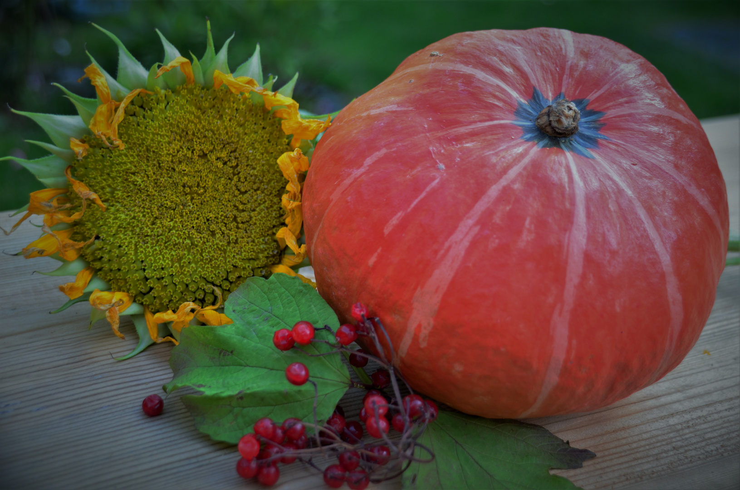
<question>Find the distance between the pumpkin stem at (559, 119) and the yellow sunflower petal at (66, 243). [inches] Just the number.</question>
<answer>11</answer>
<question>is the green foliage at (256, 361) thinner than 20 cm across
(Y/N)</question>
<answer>Y</answer>
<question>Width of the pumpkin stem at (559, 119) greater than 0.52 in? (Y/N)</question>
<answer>Y</answer>
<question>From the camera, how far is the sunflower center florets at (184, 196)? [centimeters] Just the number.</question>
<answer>44</answer>
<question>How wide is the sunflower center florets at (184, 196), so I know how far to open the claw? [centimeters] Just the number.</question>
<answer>13</answer>
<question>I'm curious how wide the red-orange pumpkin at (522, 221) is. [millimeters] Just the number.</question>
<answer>213</answer>
